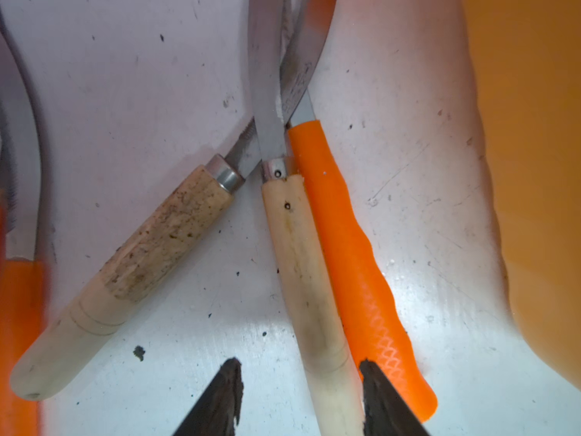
Input: How big is the speckled wood handle near column 149, row 249 along its longest side?
Output: I'd guess 138 mm.
Input: How far does the camera sit from the orange handle near column 350, row 261?
Output: The orange handle near column 350, row 261 sits about 124 mm away.
Input: Guess how far the pale wood handle near column 310, row 301 is from the lens.
Output: 114 mm.
